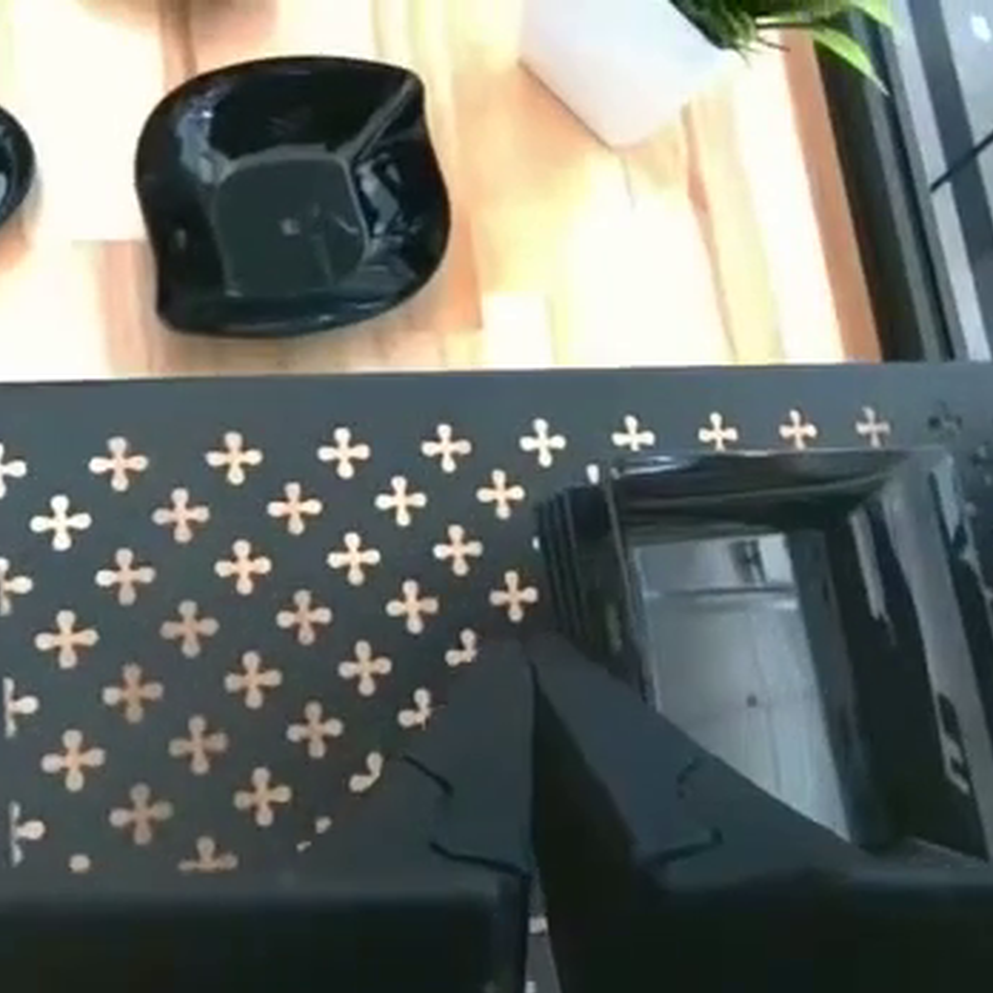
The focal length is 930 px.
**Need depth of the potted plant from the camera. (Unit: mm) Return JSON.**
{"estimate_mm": 287}

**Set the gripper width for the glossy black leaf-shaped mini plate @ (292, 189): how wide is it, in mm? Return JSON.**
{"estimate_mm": 87}

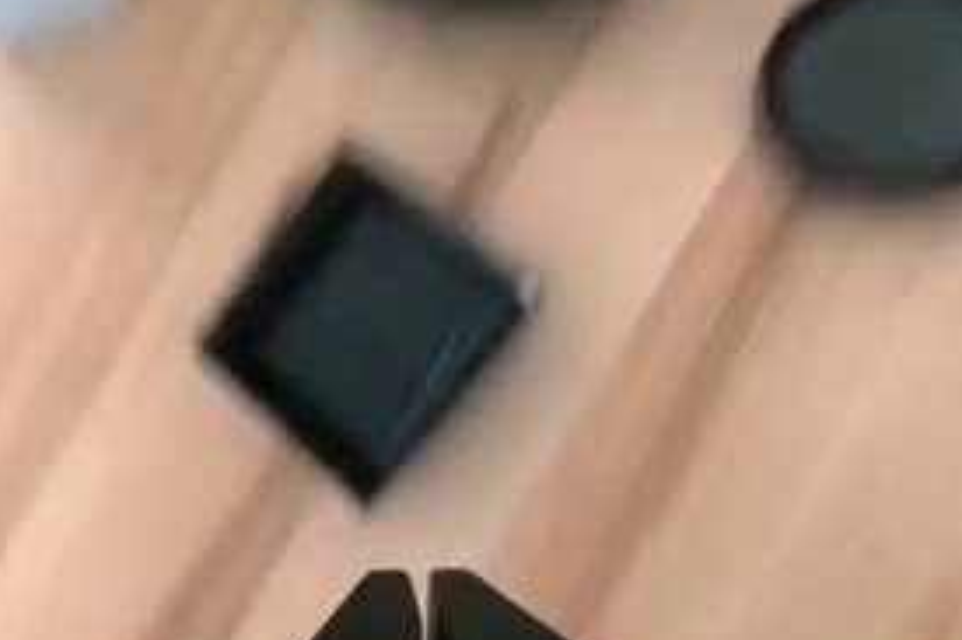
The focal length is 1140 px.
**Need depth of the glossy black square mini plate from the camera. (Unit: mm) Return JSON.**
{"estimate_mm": 271}

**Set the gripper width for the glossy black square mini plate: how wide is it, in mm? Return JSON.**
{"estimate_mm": 60}

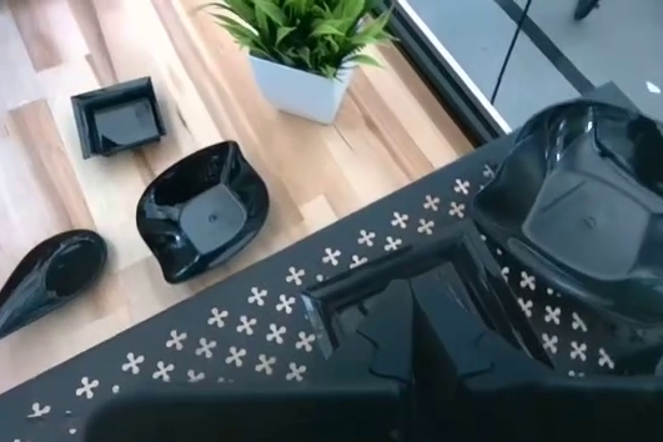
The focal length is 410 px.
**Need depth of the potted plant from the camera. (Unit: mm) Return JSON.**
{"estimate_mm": 250}

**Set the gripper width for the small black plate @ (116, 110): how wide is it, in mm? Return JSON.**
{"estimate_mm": 61}

